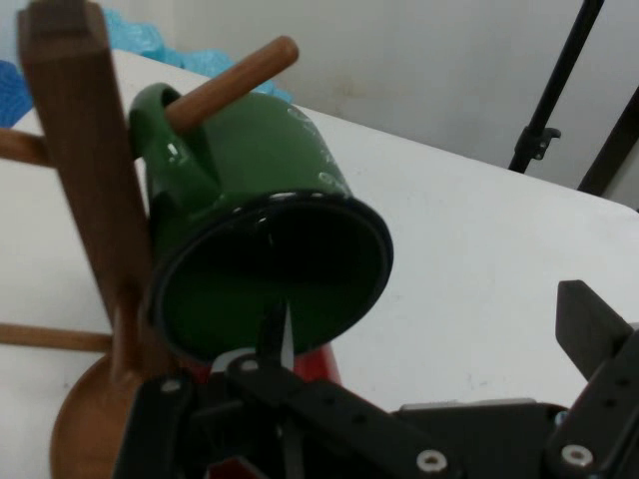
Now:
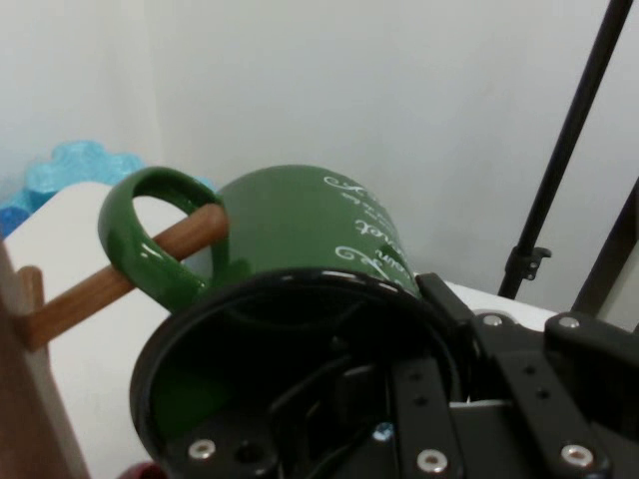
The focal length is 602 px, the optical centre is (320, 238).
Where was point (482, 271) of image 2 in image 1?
[492, 153]
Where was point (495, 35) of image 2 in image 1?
out of view
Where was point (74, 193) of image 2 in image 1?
hidden
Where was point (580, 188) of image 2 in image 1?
[596, 68]
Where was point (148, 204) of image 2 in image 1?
[172, 73]
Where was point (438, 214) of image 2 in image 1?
[453, 93]
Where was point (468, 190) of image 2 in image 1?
[484, 69]
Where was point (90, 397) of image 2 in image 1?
hidden
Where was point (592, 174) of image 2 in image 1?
[609, 53]
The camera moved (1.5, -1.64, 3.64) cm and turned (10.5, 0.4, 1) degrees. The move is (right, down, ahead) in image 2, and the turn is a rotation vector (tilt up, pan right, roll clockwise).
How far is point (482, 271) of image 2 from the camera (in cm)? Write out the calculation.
In image 1: (492, 153)
Lens distortion: small
Without the rotation = (492, 153) rotated by (-10.5, -0.4, -1) degrees = (485, 261)
Shift in y = 261 - 271 = -10 px
Pixels from centre = 261 - 238 = 23 px
Depth = (focal length * move down - pixels from centre * move ahead) / shift = (602 * (-1.64) - 23 * 3.64) / (-10) = (-987.28 - 83.72) / (-10) = -1071 / (-10) = 107.1 cm
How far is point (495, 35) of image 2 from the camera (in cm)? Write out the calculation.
In image 1: out of view, so can't triangulate
Estimated depth ≈ 80.6 cm
